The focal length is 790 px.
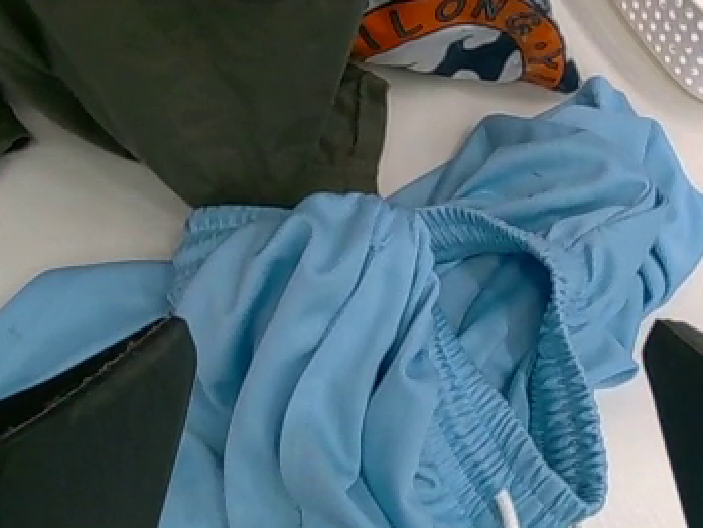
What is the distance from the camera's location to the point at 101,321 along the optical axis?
0.418 meters

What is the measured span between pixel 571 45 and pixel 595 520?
332 millimetres

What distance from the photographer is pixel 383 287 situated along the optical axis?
33.6 cm

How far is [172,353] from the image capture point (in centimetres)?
14.1

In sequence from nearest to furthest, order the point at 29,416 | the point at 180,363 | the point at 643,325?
the point at 29,416 → the point at 180,363 → the point at 643,325

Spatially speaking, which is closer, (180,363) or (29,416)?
(29,416)

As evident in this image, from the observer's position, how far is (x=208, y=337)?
36.0 cm

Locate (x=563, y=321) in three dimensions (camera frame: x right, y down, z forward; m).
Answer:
(0.099, 0.027, 0.359)

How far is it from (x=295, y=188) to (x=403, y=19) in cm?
12.0

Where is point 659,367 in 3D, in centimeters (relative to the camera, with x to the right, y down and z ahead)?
(5.7, 1.9, 14.1)

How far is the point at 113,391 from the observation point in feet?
0.381

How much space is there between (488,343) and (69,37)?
24.4 centimetres

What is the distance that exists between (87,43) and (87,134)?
84mm

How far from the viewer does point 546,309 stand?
0.366 metres

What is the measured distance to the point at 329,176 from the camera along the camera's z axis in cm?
46.2

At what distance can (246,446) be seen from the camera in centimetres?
33.7

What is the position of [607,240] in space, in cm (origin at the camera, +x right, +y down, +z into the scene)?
(13.3, -1.2, 39.7)

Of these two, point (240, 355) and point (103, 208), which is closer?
point (240, 355)

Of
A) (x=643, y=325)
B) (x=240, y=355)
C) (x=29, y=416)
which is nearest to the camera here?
(x=29, y=416)

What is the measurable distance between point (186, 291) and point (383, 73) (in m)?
0.224

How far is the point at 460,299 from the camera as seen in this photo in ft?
1.358

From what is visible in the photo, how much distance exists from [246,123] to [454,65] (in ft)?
0.531
